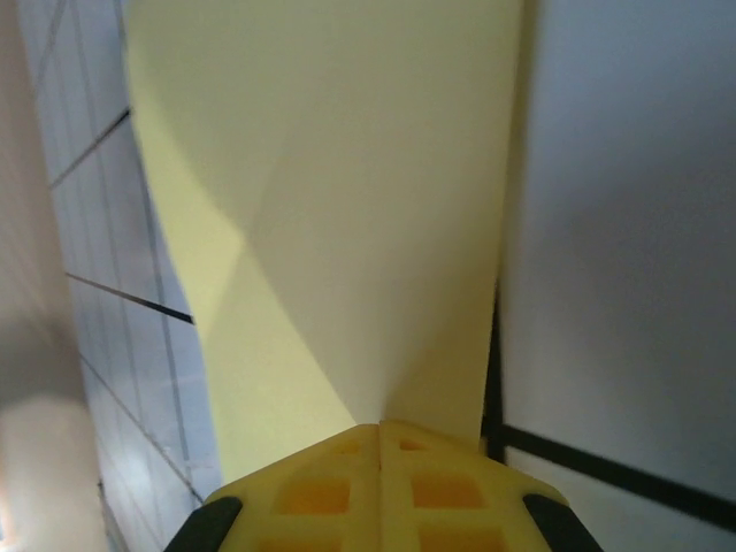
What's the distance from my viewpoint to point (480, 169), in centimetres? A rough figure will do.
7cm
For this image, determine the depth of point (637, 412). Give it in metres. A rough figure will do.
0.06m
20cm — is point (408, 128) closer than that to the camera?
yes
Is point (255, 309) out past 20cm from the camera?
no
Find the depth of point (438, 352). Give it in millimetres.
85mm
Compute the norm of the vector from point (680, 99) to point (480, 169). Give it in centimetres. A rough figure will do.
3cm
